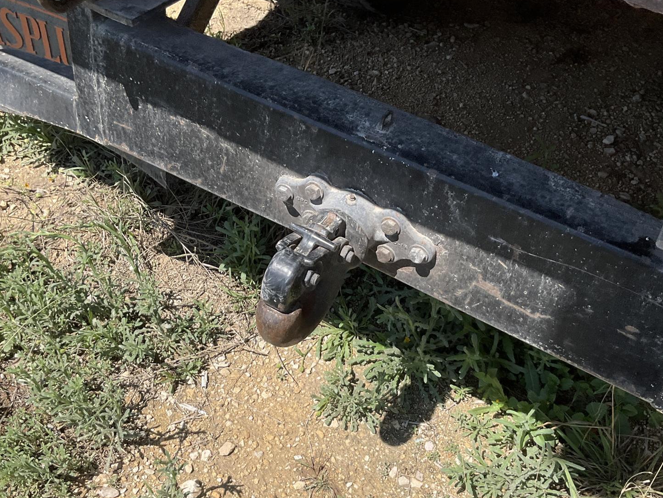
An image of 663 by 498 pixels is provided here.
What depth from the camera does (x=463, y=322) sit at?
7.18ft

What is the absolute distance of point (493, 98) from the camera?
295cm

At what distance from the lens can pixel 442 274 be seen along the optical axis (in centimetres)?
138

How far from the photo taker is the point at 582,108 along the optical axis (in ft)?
9.64

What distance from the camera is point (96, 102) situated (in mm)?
1649

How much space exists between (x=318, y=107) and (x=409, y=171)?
234 mm

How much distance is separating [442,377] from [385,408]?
0.20 meters

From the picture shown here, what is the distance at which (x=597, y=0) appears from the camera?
11.5 ft

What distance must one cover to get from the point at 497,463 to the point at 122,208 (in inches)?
58.5

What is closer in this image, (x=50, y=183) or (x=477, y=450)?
(x=477, y=450)

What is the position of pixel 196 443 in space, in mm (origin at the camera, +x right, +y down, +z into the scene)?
(-386, 557, 2045)

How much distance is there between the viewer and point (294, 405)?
2144mm

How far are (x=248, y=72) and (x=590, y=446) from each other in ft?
4.55

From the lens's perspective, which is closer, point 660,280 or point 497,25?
point 660,280

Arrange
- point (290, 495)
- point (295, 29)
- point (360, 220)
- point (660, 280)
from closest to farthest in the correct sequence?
point (660, 280)
point (360, 220)
point (290, 495)
point (295, 29)

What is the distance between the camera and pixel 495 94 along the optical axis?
297 centimetres

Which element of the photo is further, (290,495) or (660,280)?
(290,495)

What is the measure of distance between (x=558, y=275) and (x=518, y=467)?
930 mm

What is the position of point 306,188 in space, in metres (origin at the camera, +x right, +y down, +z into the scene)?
(-0.05, -0.12, 1.41)

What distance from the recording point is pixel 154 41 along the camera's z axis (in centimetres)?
150

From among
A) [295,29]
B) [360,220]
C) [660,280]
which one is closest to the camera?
[660,280]

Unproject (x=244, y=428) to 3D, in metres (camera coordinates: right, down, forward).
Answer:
(-0.25, 0.52, 2.08)

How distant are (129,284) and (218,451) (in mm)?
667
